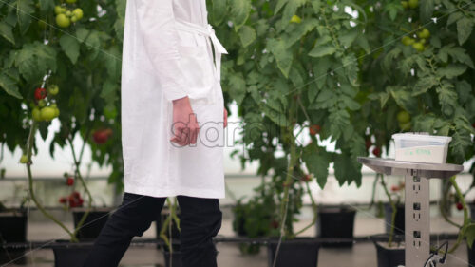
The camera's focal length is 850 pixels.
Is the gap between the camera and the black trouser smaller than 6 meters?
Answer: yep
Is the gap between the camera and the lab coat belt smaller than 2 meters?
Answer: nope
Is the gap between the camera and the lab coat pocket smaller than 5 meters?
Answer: yep
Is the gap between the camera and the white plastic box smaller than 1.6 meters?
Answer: nope
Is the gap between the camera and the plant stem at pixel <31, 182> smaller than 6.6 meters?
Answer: yep
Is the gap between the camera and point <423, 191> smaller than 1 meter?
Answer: nope
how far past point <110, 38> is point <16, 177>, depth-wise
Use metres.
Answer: 2.29 meters
